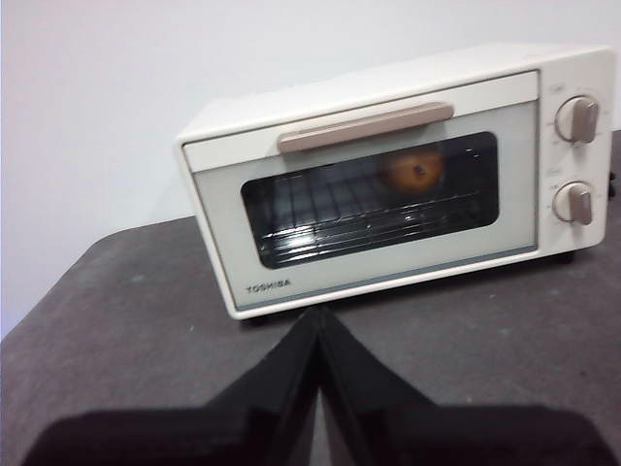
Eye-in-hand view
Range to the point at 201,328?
Estimated at 0.469m.
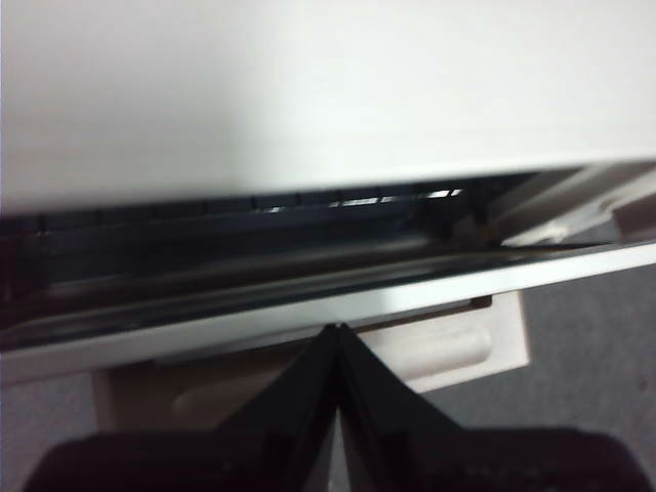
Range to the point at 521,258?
Estimated at 0.156m.
